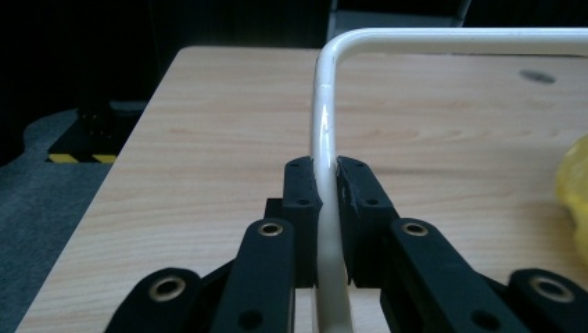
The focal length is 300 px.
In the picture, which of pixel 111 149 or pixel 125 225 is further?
pixel 111 149

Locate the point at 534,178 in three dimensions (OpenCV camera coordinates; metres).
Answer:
(0.222, 0.010, 0.276)

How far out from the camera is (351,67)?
44.5 cm

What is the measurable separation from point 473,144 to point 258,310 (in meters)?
0.328

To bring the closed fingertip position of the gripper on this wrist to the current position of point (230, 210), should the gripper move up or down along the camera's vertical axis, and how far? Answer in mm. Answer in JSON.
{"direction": "down", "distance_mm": 25}

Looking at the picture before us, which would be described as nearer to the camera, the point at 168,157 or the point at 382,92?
the point at 168,157

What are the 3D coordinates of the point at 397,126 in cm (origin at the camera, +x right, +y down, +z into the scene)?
(11.2, -4.4, 32.9)

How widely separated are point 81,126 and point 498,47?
1.486 m

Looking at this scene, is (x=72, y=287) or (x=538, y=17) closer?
(x=72, y=287)

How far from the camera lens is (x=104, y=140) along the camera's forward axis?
120.3cm

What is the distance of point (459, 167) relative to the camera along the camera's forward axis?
0.283 m

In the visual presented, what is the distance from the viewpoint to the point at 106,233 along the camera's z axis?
0.206 meters

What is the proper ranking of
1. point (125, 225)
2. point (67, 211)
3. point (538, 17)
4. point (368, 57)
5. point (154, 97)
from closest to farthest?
1. point (125, 225)
2. point (154, 97)
3. point (368, 57)
4. point (67, 211)
5. point (538, 17)

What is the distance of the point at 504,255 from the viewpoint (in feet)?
0.690

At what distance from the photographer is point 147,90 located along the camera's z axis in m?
1.303

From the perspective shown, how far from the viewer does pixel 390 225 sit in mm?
73

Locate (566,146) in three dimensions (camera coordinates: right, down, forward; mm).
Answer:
(292, -23, 321)

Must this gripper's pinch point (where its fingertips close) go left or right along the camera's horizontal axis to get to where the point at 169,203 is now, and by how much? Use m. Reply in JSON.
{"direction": "left", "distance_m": 0.105}

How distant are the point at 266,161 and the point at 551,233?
232mm

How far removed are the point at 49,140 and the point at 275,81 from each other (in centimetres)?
128.6

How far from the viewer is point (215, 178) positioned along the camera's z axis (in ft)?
0.829

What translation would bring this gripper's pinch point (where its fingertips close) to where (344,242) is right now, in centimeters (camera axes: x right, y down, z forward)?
(0.4, 1.4, -2.9)

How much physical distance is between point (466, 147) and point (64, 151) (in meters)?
1.348

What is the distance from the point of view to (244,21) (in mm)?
1920

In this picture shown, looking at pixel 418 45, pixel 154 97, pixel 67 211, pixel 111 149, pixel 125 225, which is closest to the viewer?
pixel 418 45

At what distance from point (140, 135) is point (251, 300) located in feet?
0.936

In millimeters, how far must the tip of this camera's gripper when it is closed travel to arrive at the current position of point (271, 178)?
146
